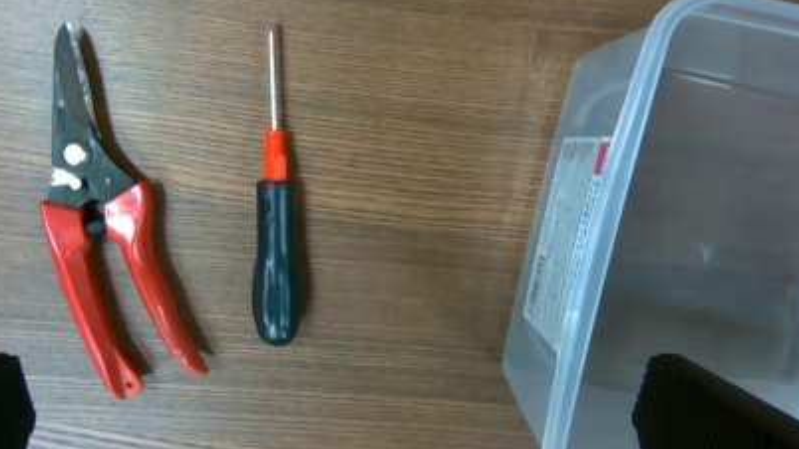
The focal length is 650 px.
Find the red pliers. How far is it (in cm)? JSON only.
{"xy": [102, 201], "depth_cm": 29.4}
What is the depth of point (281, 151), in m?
0.294
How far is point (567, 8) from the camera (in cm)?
30.2
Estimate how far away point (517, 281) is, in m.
0.310
